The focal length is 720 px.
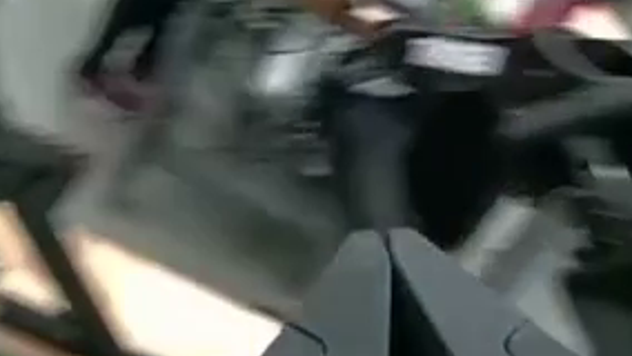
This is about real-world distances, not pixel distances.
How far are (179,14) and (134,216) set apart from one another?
0.612 metres

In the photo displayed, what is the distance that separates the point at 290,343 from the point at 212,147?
2276 millimetres

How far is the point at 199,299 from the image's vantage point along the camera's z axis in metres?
0.700

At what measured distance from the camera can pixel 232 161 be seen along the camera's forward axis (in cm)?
236.3

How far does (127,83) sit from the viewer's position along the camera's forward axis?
7.306 ft

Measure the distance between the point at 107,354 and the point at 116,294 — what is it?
140 mm

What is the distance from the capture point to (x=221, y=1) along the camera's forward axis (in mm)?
2097

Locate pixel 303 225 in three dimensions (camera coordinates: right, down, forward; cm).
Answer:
(-4.0, 14.8, 228.7)

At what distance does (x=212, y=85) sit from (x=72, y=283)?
1.784 metres

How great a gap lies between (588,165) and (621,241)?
3.1cm

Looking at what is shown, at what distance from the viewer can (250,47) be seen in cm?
218.0

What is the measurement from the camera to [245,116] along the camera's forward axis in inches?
89.93

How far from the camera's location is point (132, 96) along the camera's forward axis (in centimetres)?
223.5

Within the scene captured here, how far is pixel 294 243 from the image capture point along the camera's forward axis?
86.24 inches

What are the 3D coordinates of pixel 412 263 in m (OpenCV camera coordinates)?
(0.012, 0.011, 0.092)

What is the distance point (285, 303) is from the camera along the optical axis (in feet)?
6.394

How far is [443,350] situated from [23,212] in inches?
16.42

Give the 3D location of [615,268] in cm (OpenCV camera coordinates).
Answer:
(11.5, 3.5, 28.4)
